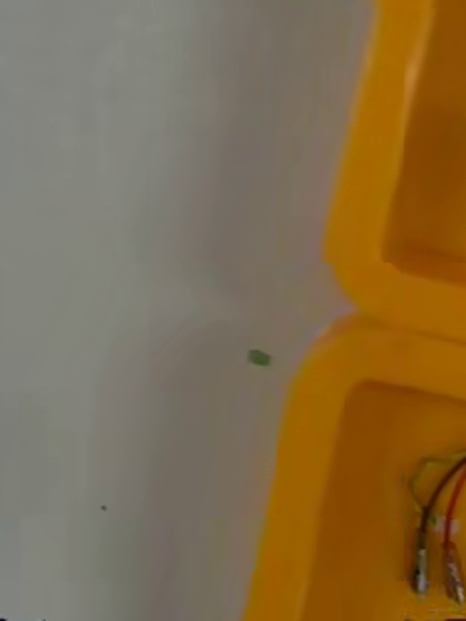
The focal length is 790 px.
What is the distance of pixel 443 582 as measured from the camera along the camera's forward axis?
290 mm

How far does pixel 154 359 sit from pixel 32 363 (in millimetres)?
47

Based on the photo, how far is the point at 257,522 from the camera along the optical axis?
0.981ft

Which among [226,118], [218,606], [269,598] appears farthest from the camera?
[218,606]

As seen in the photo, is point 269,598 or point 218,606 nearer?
point 269,598

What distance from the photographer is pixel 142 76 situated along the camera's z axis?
11.03 inches

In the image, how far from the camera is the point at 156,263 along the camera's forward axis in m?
0.288

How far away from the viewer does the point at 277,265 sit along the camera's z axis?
0.932 feet

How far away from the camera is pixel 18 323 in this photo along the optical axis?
0.298 m

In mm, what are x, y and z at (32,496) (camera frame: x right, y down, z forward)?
(-77, 72, 308)

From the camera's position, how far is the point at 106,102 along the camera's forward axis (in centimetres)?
28.2

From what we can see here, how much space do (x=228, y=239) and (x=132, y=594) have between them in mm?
142

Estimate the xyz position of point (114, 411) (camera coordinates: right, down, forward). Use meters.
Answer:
(-0.045, 0.037, 0.299)

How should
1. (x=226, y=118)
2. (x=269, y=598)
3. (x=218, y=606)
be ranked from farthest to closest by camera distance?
(x=218, y=606), (x=226, y=118), (x=269, y=598)

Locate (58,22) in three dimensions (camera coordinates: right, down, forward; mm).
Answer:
(-64, -105, 281)

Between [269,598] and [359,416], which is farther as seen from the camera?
[359,416]

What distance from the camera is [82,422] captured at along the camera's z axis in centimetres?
30.1

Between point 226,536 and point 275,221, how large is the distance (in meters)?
0.119

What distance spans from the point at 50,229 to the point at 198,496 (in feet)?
0.374

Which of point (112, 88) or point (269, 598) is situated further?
point (112, 88)

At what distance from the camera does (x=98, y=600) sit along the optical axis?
1.019 ft

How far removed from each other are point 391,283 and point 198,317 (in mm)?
94

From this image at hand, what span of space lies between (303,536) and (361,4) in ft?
0.582
